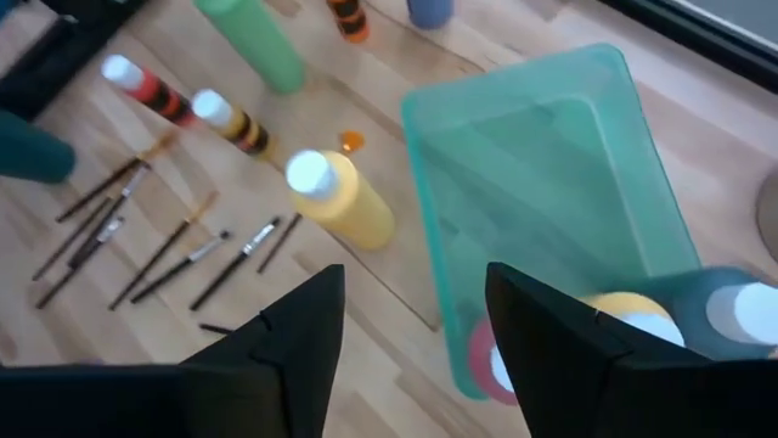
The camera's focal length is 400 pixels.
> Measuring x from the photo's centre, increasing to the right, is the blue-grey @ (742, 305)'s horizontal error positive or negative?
positive
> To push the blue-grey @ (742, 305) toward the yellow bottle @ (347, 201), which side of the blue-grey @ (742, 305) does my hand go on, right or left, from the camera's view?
right
